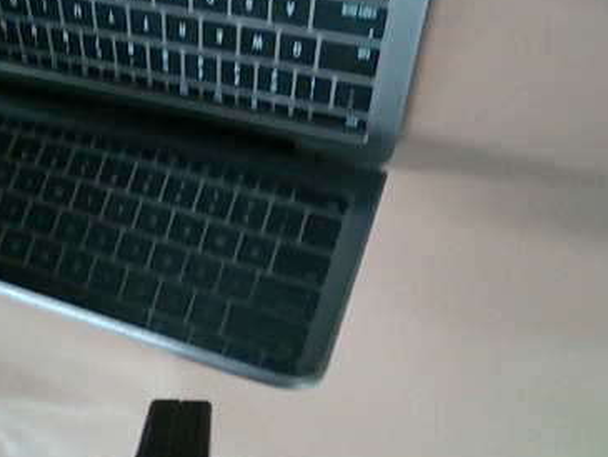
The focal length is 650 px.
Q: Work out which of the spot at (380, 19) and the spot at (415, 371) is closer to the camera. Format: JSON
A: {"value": "spot at (380, 19)"}
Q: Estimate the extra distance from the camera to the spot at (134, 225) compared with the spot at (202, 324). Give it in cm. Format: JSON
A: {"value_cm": 3.8}
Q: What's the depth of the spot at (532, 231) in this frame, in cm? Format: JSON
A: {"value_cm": 33.8}
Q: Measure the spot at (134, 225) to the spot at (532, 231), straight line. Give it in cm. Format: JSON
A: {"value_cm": 19.8}
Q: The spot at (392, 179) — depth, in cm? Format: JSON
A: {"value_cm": 33.9}
